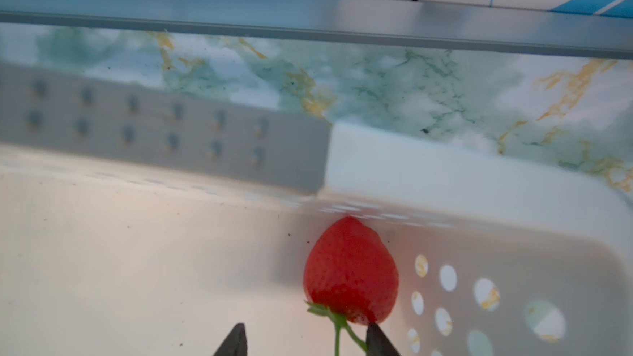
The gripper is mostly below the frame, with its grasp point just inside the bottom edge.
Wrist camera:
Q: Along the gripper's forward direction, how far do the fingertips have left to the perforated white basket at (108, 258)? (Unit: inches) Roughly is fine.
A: Around 1 inch forward.
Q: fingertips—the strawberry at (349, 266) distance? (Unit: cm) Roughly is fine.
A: The fingertips are 3 centimetres from the strawberry at (349, 266).
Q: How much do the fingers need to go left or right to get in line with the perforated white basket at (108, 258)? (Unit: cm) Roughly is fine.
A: Just about 9 centimetres left.
